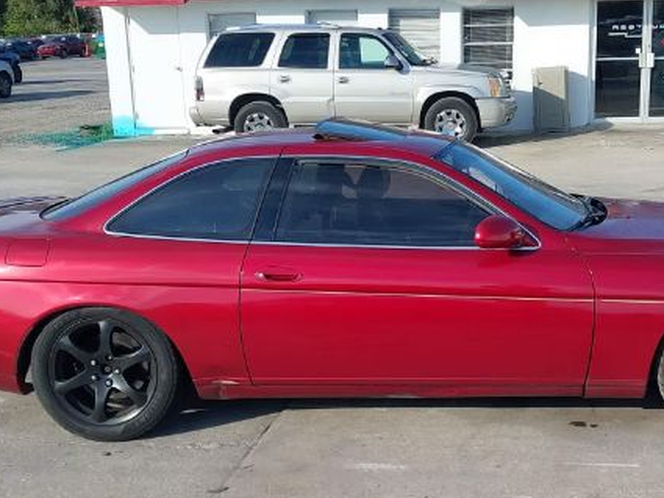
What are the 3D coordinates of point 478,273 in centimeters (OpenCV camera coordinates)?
(67, 11, 465)

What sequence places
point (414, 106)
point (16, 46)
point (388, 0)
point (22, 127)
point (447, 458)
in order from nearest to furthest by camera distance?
point (447, 458) < point (414, 106) < point (388, 0) < point (22, 127) < point (16, 46)

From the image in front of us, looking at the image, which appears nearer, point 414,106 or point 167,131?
point 414,106

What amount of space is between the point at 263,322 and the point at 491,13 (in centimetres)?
1561

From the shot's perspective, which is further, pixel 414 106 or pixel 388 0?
pixel 388 0

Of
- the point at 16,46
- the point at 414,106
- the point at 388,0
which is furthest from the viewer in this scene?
the point at 16,46

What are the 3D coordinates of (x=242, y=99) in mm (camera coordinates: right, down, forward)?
(-1349, -2302, 16182)

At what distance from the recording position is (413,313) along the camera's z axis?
470cm

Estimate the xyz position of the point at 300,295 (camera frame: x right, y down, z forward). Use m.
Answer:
(-0.14, 0.22, 4.79)

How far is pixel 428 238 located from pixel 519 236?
1.43 feet

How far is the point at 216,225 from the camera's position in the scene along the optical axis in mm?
5059

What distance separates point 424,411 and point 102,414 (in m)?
1.59

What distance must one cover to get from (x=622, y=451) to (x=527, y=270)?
3.12ft

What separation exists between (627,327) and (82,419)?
8.66 feet

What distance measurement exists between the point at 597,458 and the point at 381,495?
40.2 inches

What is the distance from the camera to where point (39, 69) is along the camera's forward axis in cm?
5317

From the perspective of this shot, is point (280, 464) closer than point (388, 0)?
Yes

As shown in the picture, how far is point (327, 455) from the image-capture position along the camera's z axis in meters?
4.77

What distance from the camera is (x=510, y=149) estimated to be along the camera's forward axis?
17192 millimetres

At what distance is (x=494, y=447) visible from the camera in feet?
15.6

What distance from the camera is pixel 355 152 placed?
505 centimetres

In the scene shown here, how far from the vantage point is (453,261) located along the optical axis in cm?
470

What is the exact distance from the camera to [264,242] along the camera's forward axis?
4932mm
